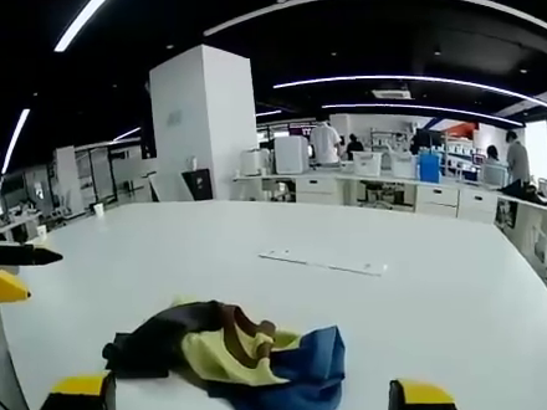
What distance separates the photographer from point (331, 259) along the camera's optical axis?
57.9cm

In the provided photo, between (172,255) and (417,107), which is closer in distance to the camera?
(172,255)

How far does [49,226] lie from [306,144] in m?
5.251

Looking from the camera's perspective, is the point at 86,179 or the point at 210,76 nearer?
the point at 210,76

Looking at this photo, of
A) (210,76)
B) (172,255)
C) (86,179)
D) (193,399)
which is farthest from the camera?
(86,179)

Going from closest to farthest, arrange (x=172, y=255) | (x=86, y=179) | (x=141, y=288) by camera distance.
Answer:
1. (x=141, y=288)
2. (x=172, y=255)
3. (x=86, y=179)

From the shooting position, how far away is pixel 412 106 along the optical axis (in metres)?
5.670

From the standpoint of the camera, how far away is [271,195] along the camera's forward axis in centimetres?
369.1

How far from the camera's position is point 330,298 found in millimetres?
418

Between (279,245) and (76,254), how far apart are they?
0.748 m

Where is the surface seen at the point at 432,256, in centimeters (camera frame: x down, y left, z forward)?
(10.7, -39.7, 55.9)

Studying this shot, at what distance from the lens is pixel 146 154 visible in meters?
3.455

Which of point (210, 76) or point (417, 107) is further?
point (417, 107)

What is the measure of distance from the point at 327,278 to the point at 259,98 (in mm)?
5908

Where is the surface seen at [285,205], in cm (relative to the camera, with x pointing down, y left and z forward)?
(0.3, -5.4, 119.8)

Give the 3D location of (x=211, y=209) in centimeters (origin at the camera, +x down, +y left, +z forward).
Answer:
(1.8, 30.0, 126.4)

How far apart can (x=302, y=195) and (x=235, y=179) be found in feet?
2.786

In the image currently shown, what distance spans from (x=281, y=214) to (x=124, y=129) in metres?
6.206

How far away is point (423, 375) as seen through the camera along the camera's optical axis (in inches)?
8.84

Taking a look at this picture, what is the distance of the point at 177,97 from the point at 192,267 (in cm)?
302.3

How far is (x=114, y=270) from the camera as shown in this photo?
58.7cm

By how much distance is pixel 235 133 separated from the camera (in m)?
3.241

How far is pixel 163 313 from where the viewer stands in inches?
11.01
